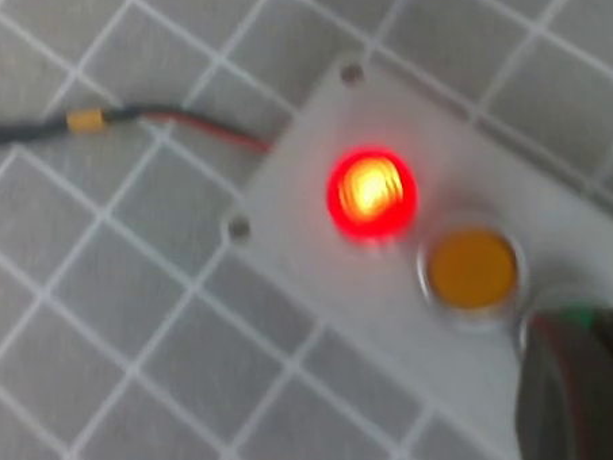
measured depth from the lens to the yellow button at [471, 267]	23.1 cm.
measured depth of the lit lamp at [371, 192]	23.4 cm.
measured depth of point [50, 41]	34.9 cm.
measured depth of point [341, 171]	23.7 cm.
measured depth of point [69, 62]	34.5 cm.
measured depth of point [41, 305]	32.7 cm.
